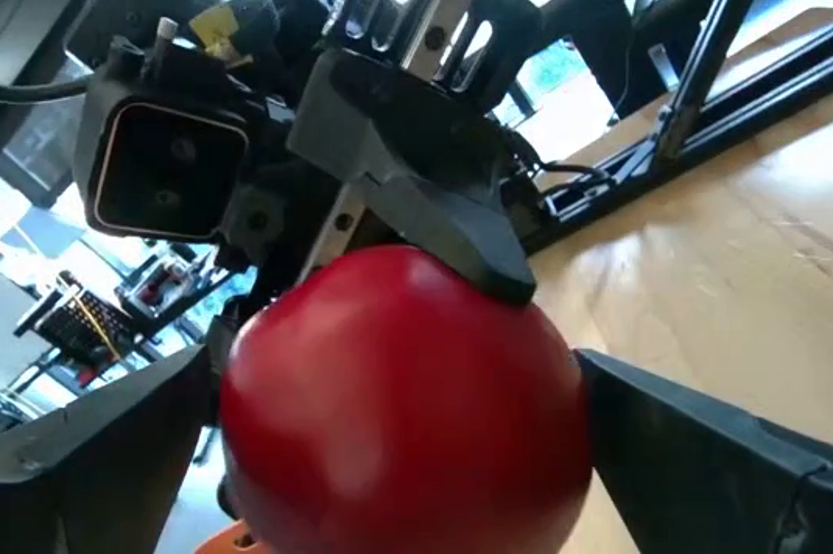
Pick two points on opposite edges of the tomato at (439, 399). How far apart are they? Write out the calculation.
True span ≈ 6.7 cm
Opposite edges: (220, 399), (583, 399)
Apparent span = 583 - 220 = 363 px
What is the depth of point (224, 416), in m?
0.10
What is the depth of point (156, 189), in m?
0.16
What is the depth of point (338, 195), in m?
0.16
